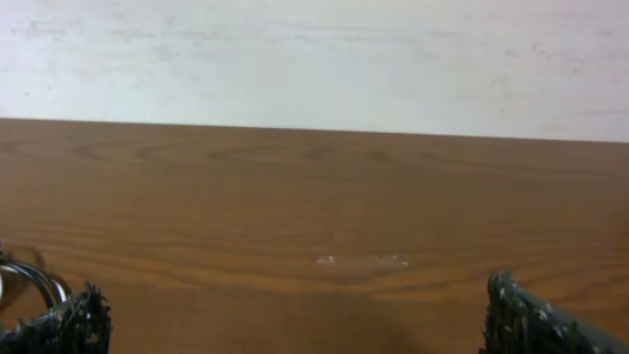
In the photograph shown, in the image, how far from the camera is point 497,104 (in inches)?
23.89

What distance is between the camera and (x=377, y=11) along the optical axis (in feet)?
1.76

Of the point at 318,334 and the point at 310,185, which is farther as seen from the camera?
the point at 310,185

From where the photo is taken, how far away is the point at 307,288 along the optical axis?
324mm

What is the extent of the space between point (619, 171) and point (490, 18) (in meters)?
0.27

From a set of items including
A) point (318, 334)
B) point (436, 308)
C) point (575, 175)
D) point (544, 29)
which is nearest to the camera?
point (318, 334)

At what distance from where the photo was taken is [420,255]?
367 millimetres

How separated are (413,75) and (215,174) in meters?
0.33

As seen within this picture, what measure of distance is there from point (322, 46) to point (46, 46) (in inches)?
16.28

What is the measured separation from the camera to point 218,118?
0.61 meters

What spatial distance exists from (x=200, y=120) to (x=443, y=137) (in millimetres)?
387

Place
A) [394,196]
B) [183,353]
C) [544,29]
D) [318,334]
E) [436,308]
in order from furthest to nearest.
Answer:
[544,29] → [394,196] → [436,308] → [318,334] → [183,353]

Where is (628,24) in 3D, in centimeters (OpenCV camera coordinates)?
(43.0, -21.0, 55.6)

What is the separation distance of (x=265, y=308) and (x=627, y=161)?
554mm

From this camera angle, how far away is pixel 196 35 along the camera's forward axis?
54.6cm

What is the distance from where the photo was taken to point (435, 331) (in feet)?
0.96

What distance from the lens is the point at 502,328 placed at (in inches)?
3.64

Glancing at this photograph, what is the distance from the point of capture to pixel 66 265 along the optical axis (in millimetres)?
333

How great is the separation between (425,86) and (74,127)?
564 mm

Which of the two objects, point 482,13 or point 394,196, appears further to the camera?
point 482,13

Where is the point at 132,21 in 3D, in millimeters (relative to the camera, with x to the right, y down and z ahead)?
(-262, -223, 534)

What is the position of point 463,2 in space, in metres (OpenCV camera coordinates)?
(0.202, -0.236, 0.535)

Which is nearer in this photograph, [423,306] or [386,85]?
[423,306]
